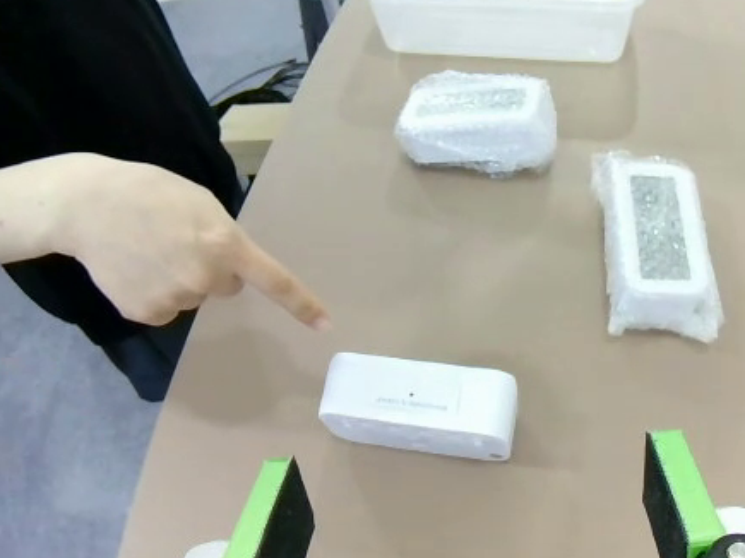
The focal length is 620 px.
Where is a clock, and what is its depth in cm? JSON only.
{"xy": [420, 404], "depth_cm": 40.9}
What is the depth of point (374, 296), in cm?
54.5
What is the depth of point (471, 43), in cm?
70.1
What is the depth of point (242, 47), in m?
2.349
